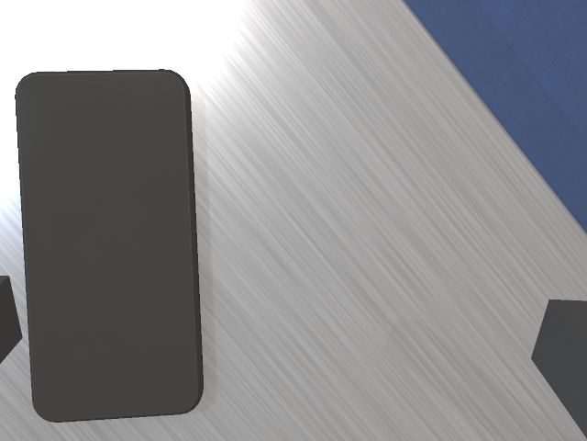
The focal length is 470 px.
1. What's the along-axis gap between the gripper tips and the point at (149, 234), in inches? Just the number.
4
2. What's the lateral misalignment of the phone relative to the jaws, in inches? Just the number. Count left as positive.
3
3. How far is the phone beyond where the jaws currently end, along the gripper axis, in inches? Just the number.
4
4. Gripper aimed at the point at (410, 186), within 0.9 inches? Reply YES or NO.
NO
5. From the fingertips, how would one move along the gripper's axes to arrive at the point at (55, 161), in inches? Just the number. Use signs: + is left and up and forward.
[4, 0, 4]
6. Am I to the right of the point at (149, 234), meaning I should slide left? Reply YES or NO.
YES
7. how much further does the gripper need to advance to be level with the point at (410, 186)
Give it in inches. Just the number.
5
